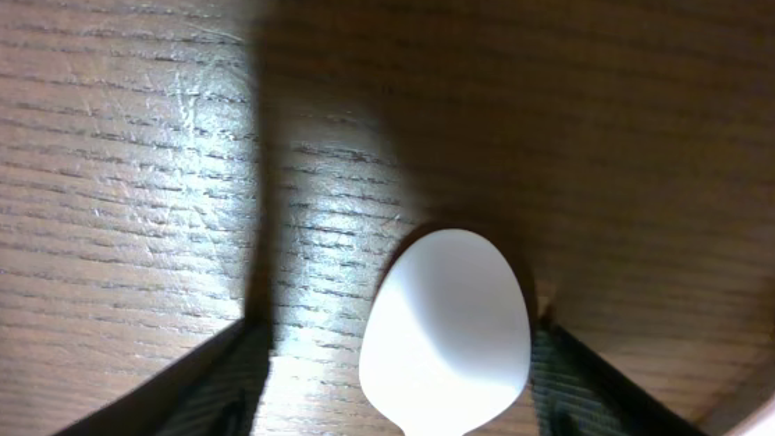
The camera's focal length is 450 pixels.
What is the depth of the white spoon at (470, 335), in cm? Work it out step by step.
Physical size ≈ 3.1 cm
Endpoints: (365, 335), (529, 335)
Apparent size = 529 − 365 = 164 px
Distance = focal length × physical size / apparent size = 450 × 3.1 / 164 = 8.5 cm
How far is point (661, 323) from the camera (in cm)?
9.2
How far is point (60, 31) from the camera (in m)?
0.066
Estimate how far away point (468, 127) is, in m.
0.072
